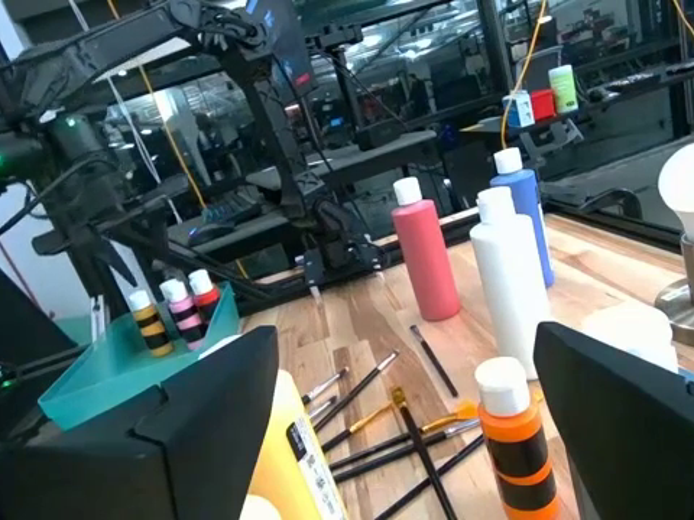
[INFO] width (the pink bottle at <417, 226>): 4.6 cm
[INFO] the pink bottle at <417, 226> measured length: 16.9 cm
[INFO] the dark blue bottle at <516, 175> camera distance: 51.4 cm
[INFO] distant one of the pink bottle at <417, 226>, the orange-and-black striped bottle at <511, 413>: the pink bottle
